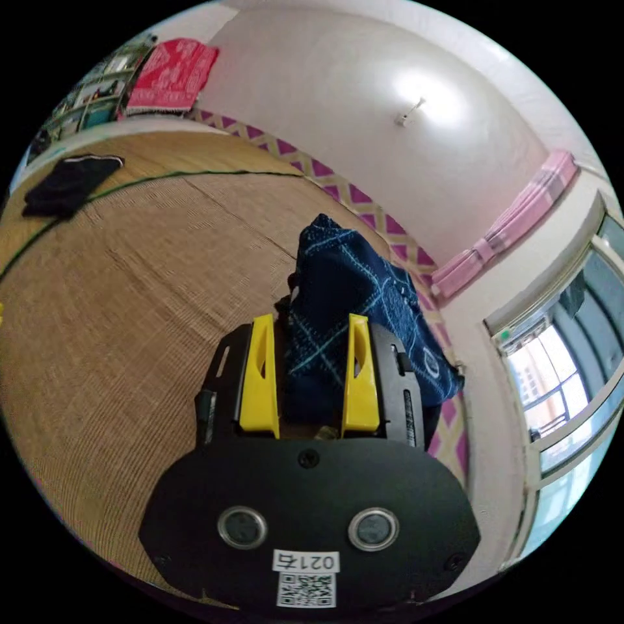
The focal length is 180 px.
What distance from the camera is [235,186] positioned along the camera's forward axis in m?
0.583

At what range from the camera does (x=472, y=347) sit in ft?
2.909

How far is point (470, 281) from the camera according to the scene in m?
1.184

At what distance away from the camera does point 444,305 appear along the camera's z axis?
1306mm

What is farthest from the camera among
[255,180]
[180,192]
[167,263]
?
[255,180]

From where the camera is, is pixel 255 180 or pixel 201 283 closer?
pixel 201 283

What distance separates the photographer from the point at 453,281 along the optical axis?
1.249 m

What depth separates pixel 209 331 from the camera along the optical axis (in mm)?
267

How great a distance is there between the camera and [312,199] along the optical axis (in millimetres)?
1000

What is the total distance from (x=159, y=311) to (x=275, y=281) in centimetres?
26.2

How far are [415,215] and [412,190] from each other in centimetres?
23.6

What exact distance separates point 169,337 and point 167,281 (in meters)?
0.108

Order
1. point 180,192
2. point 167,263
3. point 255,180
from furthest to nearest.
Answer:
1. point 255,180
2. point 180,192
3. point 167,263

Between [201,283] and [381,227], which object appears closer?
[201,283]

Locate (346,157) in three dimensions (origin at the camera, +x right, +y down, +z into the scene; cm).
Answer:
(30.8, -147.8, 130.8)

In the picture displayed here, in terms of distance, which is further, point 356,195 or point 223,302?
point 356,195

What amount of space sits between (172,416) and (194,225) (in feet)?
1.370

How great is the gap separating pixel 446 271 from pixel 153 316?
180.4 cm

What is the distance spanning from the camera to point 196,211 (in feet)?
1.285

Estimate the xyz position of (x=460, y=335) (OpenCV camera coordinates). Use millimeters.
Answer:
(1017, 128, 1017)

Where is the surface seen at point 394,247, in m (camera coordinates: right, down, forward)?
(0.785, -0.661, 1.584)

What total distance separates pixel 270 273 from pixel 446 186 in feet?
6.079

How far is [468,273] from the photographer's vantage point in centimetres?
116.7
